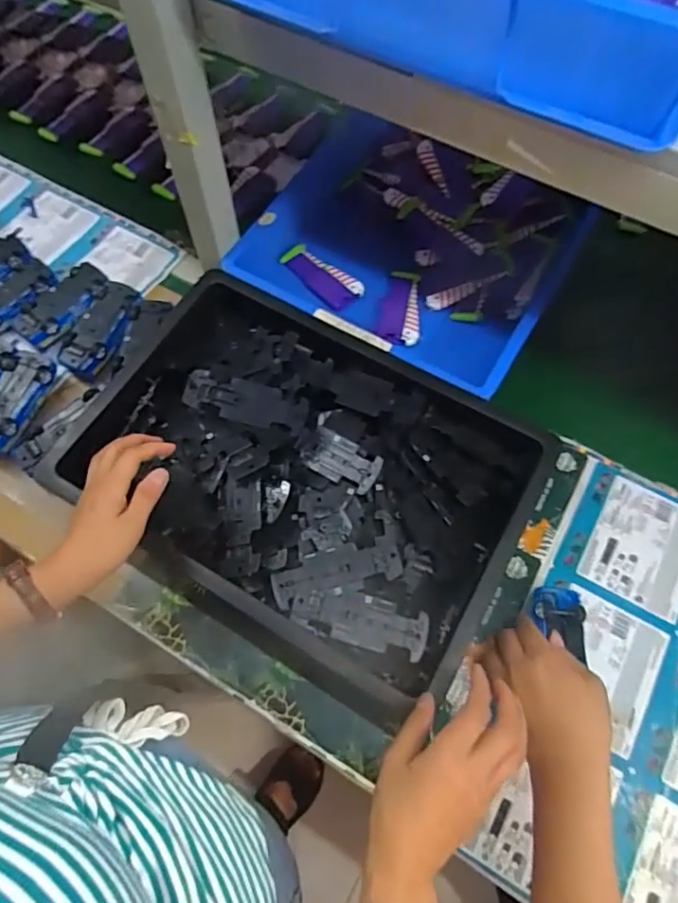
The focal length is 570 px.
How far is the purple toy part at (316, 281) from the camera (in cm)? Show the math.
Opposite edges: (288, 249), (353, 301)
Actual size: about 11.4 cm
Size in the image = sqrt((353 - 288)^2 + (301 - 249)^2) = 83 px
Depth = focal length * actual size / size in the image = 570 * 11.4 / 83 = 78.3 cm
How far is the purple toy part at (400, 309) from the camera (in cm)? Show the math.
Opposite edges: (398, 271), (398, 344)
Actual size: about 9.7 cm
Size in the image = 344 - 271 = 73 px
Depth = focal length * actual size / size in the image = 570 * 9.7 / 73 = 75.7 cm
